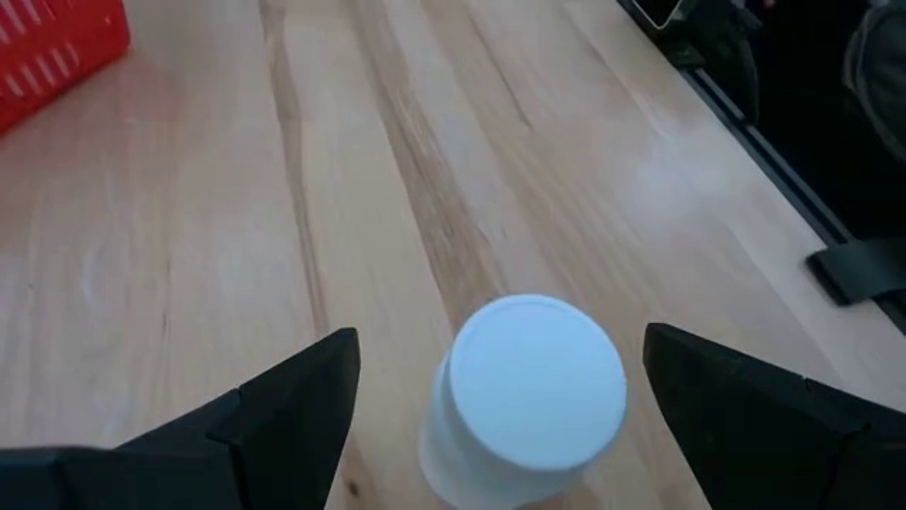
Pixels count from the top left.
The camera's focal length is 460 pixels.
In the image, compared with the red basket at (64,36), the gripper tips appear lower.
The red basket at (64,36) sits 19 centimetres from the camera.
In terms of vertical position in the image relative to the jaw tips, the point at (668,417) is further down.
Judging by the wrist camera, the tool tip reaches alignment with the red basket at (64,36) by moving up.
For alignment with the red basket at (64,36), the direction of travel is left.
